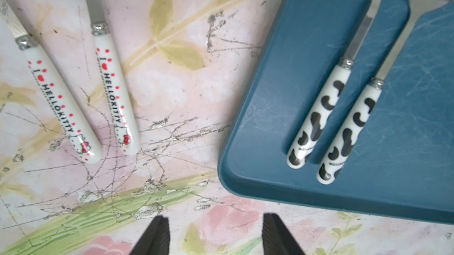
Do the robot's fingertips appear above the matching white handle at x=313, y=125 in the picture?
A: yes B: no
B
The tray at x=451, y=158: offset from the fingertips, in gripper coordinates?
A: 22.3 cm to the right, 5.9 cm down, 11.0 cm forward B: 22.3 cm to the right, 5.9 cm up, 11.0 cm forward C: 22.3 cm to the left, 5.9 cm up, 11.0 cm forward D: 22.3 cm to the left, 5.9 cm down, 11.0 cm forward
A
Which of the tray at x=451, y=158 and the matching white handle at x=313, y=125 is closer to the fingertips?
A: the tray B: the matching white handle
B
